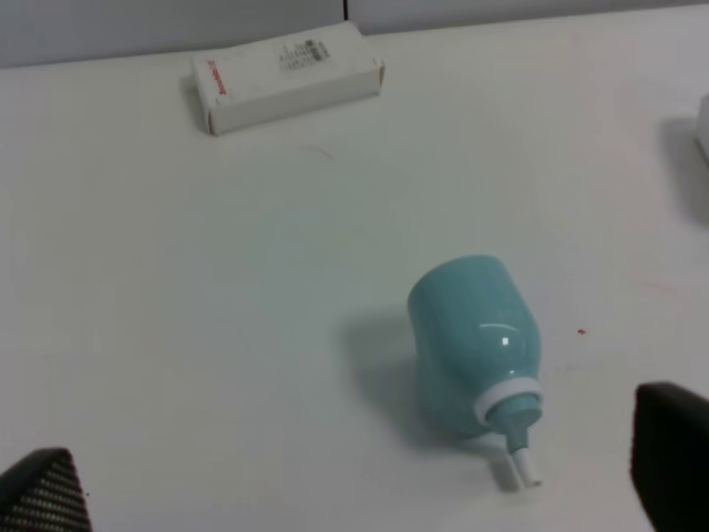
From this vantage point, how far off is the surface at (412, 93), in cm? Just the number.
61.4

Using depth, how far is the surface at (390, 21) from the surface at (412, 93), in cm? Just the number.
9.9

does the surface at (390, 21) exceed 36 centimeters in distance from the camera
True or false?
true

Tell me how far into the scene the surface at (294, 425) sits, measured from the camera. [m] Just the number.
0.397

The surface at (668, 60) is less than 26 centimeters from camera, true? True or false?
false

